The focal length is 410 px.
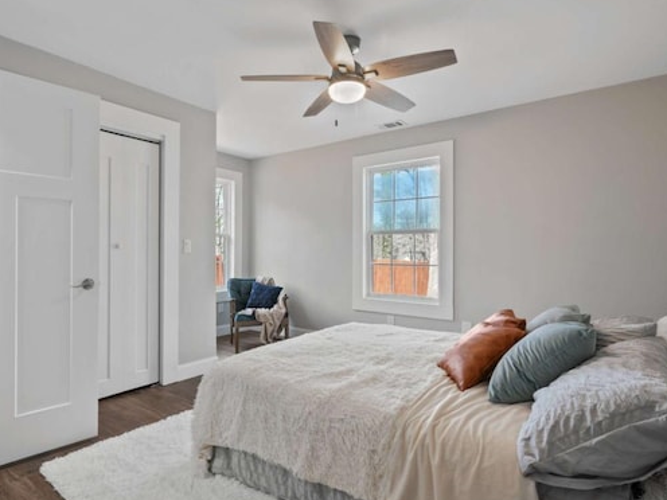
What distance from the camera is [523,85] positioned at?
3295mm

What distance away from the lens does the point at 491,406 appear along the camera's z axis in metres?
1.57

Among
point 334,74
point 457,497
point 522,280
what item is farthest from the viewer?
point 522,280

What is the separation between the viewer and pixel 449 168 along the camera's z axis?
4.15m

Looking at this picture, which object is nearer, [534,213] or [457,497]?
[457,497]

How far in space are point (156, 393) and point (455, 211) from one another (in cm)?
316

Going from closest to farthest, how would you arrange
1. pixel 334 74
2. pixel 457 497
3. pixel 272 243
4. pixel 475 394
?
pixel 457 497
pixel 475 394
pixel 334 74
pixel 272 243

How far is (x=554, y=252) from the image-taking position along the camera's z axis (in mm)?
3619

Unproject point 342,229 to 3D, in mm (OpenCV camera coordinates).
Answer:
(100, -251, 4972)

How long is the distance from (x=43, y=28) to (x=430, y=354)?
2.92 m

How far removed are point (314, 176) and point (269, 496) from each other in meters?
3.86

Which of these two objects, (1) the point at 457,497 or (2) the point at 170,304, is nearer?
(1) the point at 457,497

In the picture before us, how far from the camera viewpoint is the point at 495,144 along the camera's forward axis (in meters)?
3.89

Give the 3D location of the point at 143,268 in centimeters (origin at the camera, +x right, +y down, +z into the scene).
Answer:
(-158, 15, 338)

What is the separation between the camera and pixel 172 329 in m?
3.49

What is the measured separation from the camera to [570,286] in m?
3.56

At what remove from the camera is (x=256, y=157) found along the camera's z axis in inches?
225

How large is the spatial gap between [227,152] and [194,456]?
13.6 feet

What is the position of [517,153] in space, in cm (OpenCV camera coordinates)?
(165, -87, 378)

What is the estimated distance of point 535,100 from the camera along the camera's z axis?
3.63 meters

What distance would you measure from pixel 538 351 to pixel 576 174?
2515 millimetres

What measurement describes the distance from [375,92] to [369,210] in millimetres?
2229
